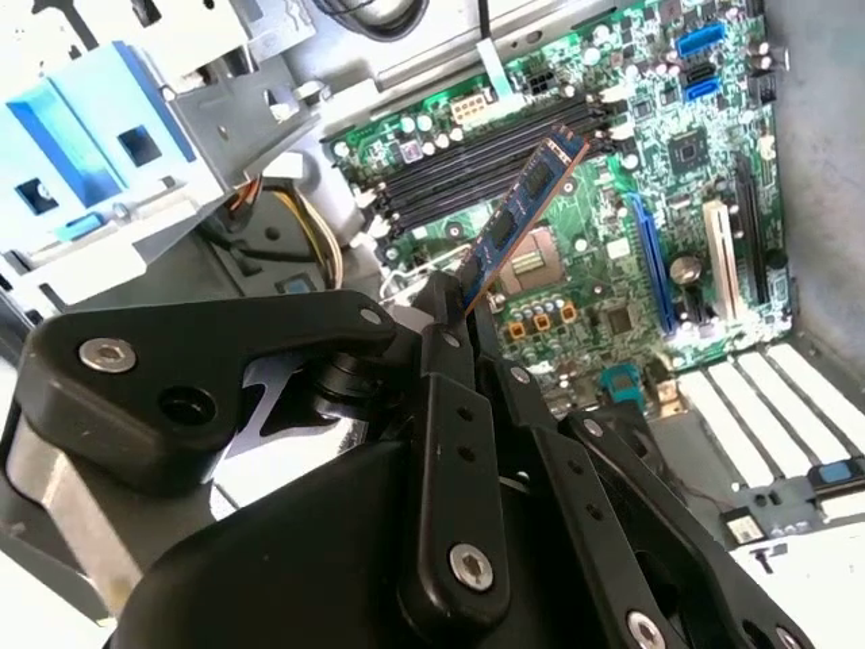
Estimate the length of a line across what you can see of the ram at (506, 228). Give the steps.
Real size ≈ 4.7 cm
Edge pixels: (463, 292), (567, 142)
Apparent size = √((567 − 463)² + (292 − 142)²) = 183 px
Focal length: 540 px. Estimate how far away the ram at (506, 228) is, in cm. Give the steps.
Depth = focal length × real size ÷ apparent size = 540 × 4.7 ÷ 183 = 13.9 cm
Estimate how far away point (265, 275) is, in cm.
37.3
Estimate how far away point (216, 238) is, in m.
0.355
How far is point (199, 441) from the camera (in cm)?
6.6
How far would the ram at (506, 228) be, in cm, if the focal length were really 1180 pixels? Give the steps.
Depth = focal length × real size ÷ apparent size = 1180 × 4.7 ÷ 183 = 30.3 cm
